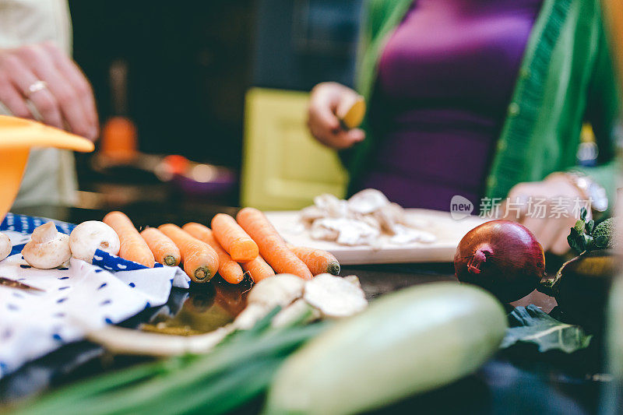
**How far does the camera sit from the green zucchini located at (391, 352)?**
14.1 inches

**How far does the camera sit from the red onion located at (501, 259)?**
20.1 inches

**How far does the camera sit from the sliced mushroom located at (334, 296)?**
18.6 inches

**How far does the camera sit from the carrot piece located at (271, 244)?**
24.6 inches

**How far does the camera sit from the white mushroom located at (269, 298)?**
18.0 inches

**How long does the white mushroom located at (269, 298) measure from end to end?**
2.5 inches

